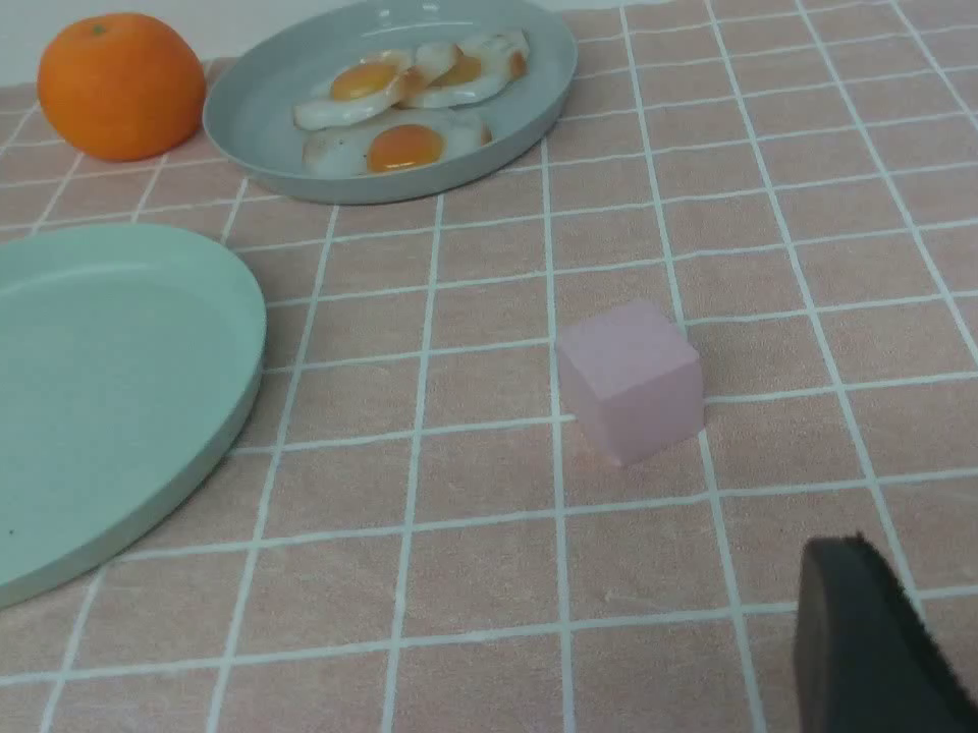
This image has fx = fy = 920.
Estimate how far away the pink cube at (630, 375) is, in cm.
29.2
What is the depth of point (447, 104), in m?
0.461
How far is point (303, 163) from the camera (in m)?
0.441
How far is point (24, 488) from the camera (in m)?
0.314
